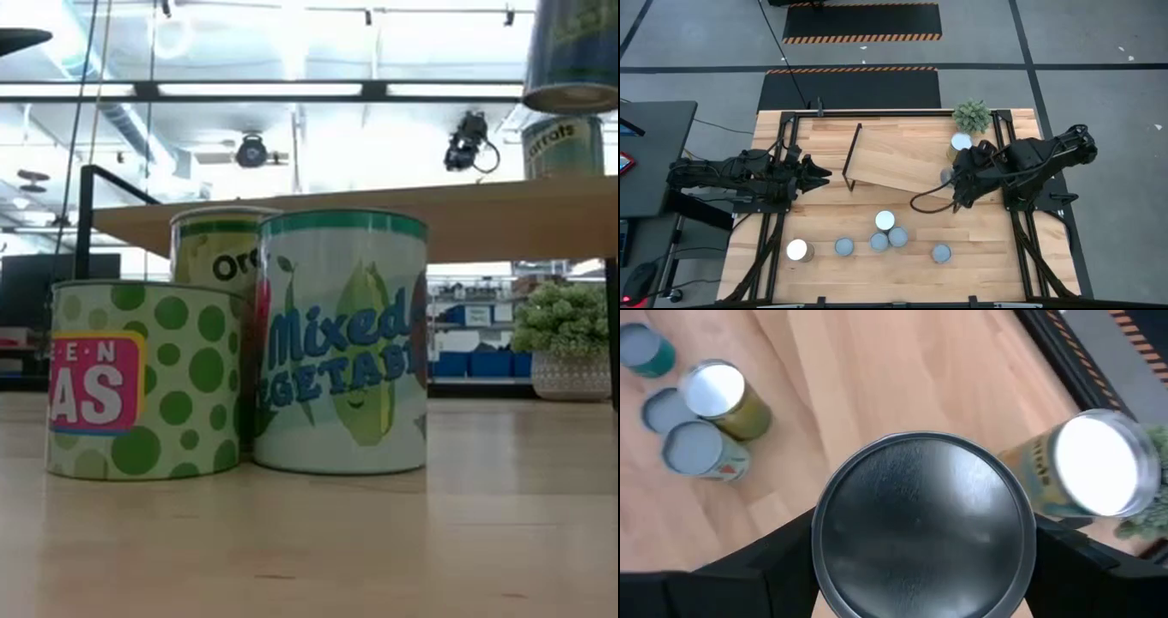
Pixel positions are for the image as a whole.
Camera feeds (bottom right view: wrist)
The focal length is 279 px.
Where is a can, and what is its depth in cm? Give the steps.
Position in the image: (925, 523)
Opposite edges: (813, 525), (1035, 525)
Size in the image = 1035 − 813 = 222 px
Physical size ≈ 6.6 cm
Depth = focal length × physical size / size in the image = 279 × 6.6 / 222 = 8.3 cm
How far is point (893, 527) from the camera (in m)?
0.08
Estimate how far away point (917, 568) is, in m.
0.08
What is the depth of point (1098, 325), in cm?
151.9
